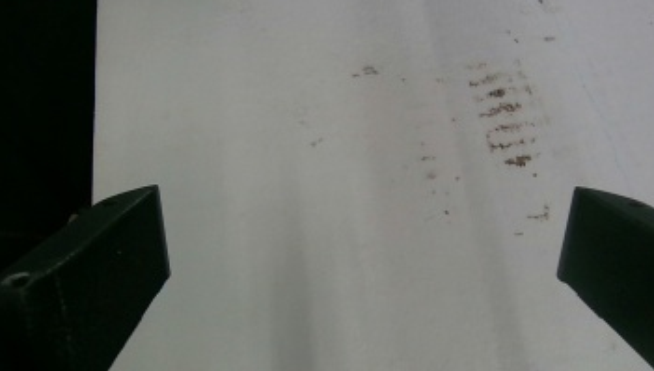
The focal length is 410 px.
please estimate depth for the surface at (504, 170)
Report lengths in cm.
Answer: 23.5
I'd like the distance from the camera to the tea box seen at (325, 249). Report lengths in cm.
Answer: tea box not found
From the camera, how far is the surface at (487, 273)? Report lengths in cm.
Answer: 21.6
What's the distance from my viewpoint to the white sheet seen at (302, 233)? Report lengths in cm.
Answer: 21.6
